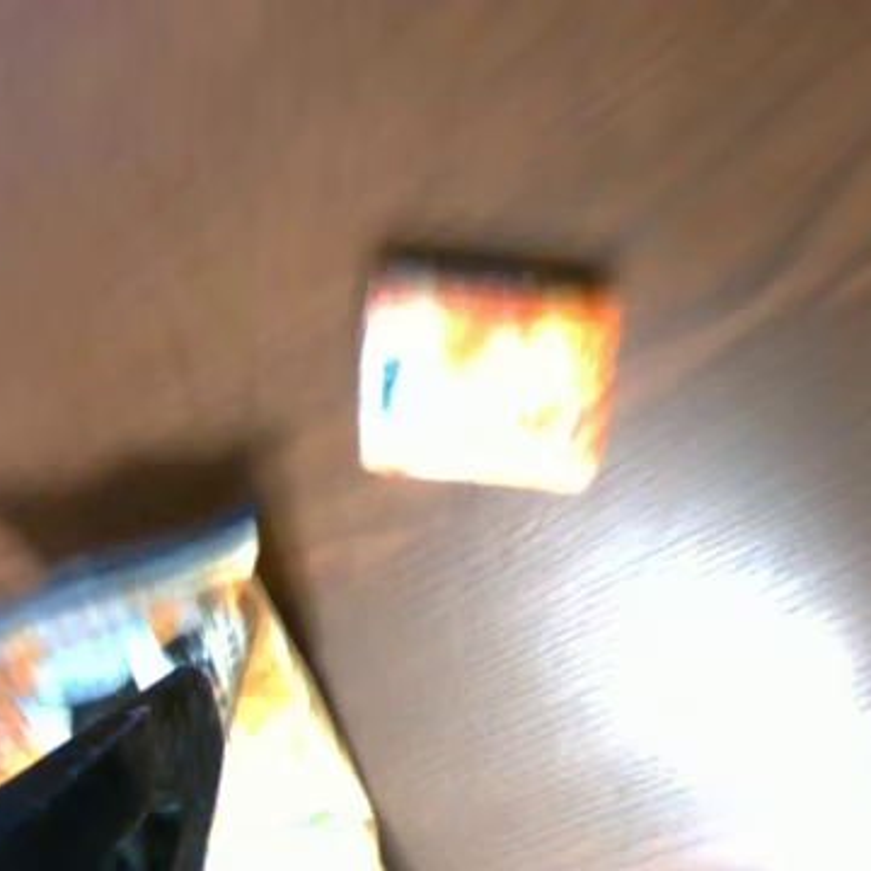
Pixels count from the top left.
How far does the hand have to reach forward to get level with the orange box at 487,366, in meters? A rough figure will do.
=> 0.14 m
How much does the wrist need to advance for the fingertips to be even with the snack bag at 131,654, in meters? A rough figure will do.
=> 0.11 m
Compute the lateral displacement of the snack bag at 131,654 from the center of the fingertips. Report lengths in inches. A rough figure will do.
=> Left by 5 in
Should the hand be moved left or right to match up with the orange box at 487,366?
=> Left
